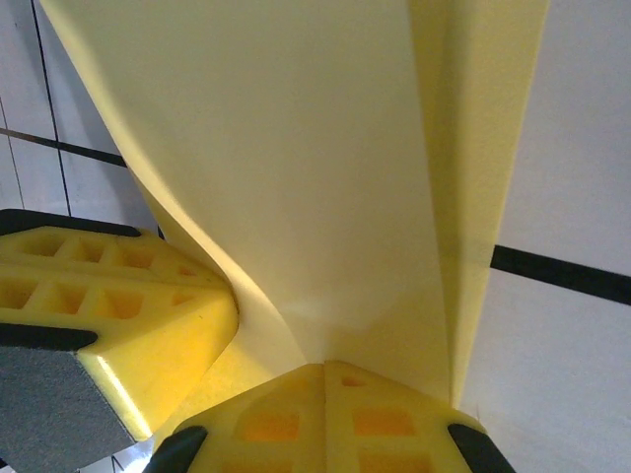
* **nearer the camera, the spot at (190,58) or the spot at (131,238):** spot at (190,58)
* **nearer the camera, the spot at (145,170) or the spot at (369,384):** spot at (369,384)
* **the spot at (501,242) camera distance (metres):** 0.061
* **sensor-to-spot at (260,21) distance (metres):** 0.077
